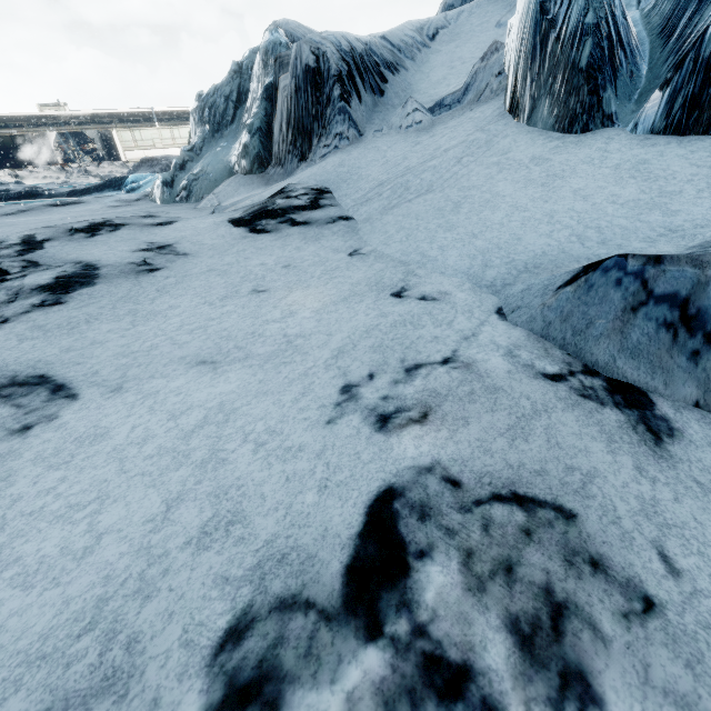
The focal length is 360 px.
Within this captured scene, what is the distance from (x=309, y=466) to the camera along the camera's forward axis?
1.36 m

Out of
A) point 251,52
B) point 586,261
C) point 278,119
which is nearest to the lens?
point 586,261

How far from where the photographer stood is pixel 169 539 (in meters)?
1.17

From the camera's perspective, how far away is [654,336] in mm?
1703

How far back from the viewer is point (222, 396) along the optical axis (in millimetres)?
1838

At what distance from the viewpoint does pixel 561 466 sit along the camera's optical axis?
128 centimetres

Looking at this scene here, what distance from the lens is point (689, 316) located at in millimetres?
1649

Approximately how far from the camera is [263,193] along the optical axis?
709cm

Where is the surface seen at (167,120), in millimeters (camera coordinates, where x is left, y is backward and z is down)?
(21601, -40781, -26954)

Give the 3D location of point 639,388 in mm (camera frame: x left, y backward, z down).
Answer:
(-1351, -1692, 156)

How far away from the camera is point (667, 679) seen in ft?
2.60

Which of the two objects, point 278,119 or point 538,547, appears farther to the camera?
point 278,119

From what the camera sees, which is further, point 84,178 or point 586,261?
point 84,178

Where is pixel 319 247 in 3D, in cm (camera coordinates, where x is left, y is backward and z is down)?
(42, -410, -125)

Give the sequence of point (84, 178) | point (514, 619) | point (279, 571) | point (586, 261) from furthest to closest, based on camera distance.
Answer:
point (84, 178), point (586, 261), point (279, 571), point (514, 619)

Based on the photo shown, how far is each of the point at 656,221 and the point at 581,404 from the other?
2.03 m

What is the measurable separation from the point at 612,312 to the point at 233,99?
536 inches

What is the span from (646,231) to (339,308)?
2298 mm

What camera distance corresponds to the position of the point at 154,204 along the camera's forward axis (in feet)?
36.7

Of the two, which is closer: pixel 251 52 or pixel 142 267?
pixel 142 267

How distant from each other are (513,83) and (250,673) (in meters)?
6.89

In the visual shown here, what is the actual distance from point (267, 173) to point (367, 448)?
995 centimetres

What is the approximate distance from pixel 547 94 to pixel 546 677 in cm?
580
